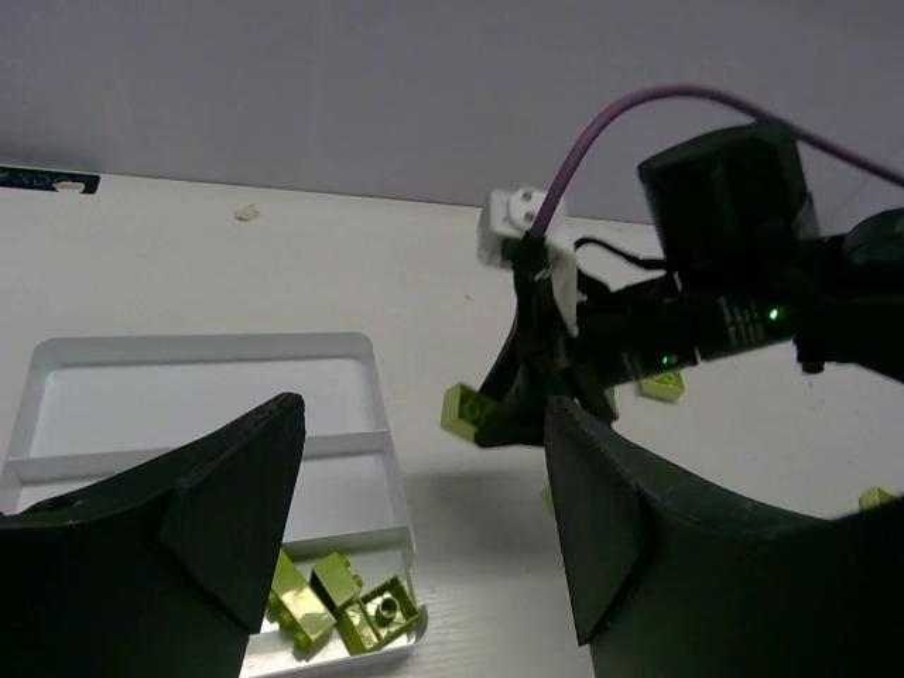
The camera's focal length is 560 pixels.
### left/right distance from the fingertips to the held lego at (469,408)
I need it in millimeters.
About 24 mm to the right.

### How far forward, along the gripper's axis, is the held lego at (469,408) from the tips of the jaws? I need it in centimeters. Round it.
Around 13 cm to go.

